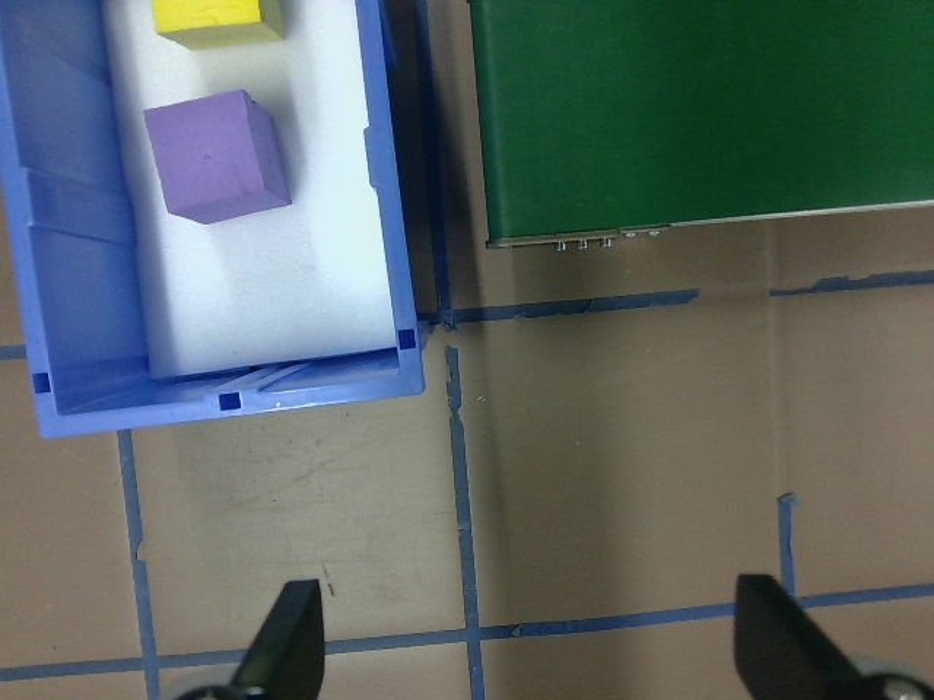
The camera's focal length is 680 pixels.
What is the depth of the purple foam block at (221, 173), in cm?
39.6
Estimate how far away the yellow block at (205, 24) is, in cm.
39.6
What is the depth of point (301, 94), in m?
0.437
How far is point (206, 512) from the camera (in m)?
0.500
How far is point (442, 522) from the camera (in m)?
0.502
